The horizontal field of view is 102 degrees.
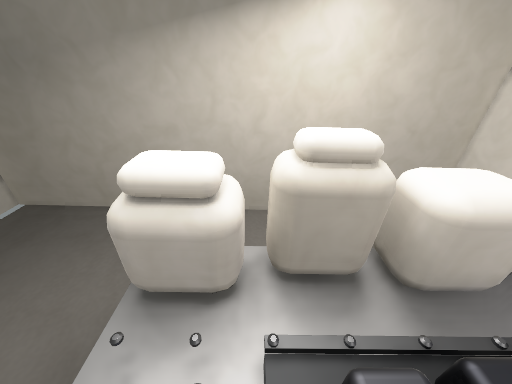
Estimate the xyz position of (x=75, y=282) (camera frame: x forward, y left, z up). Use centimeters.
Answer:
(234.4, 201.9, -101.2)

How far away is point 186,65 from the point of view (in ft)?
8.435

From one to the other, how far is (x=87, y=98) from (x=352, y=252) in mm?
3551

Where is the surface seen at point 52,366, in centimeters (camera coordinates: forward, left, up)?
(169.0, 164.1, -140.8)

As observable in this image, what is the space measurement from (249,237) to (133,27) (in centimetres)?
292.5

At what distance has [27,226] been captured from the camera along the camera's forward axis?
3116 millimetres

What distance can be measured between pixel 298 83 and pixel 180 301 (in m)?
2.681

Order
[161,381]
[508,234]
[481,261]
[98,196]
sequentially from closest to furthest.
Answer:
1. [161,381]
2. [508,234]
3. [481,261]
4. [98,196]

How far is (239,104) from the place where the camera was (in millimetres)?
2799

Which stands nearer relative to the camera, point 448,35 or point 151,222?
point 151,222

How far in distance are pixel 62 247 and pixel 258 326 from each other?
9.899 ft

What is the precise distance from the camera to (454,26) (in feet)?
7.845

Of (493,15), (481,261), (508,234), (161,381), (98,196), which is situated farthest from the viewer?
(98,196)

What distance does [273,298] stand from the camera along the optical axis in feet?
4.521

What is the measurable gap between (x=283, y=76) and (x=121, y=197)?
237.8 centimetres

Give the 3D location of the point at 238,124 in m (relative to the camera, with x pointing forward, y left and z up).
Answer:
(2.930, 0.245, 0.944)

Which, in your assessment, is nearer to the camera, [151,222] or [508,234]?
[151,222]

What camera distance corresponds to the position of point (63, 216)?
10.971 feet

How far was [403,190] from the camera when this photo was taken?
136.3 cm

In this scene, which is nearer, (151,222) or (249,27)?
(151,222)

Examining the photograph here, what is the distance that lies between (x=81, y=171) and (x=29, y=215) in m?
1.122

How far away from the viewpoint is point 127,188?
1.005 metres

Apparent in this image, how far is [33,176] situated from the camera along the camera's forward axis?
332.1 cm
